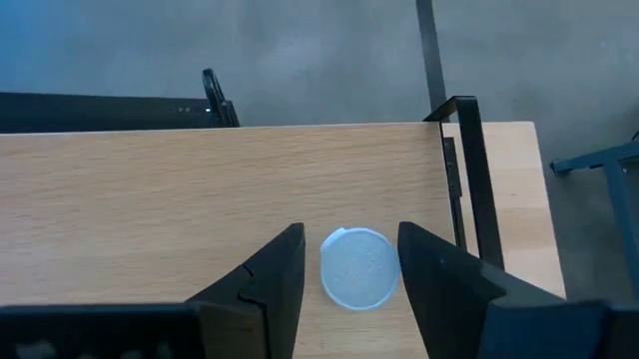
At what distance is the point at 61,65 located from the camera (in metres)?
1.092

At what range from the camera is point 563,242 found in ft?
4.004

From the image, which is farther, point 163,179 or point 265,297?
point 163,179

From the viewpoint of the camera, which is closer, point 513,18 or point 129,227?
point 129,227

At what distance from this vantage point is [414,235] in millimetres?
93

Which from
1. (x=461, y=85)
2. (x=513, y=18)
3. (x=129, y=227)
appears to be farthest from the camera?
(x=513, y=18)

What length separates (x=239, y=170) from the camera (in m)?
0.165

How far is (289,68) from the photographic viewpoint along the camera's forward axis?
1201 mm

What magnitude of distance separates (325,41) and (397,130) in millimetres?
1178

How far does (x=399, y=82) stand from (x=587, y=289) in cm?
105.2

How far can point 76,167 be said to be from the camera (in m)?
0.154

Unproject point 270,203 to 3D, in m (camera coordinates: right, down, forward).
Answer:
(-0.028, 0.012, 0.165)

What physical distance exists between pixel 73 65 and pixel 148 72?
24.5 centimetres

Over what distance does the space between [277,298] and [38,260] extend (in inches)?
5.69

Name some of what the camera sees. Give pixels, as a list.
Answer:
- white cap (360, 268)

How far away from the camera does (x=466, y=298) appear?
65 millimetres

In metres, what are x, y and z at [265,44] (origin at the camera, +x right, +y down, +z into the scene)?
(-0.228, -0.507, 1.206)

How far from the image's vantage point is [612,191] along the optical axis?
1093 mm
